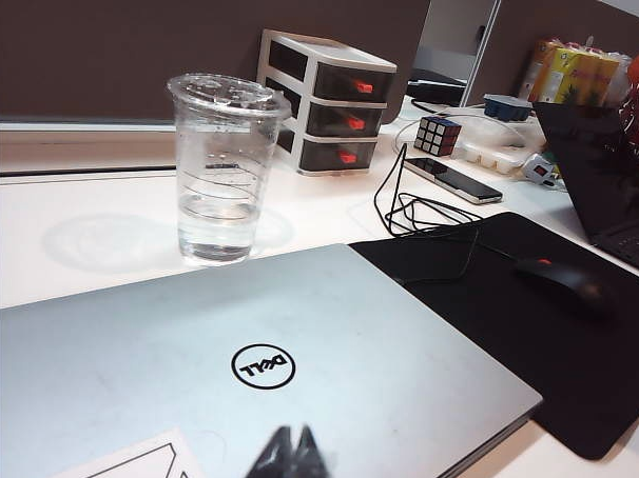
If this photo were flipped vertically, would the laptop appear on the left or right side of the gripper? left
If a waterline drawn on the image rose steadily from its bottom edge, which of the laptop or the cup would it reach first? the laptop
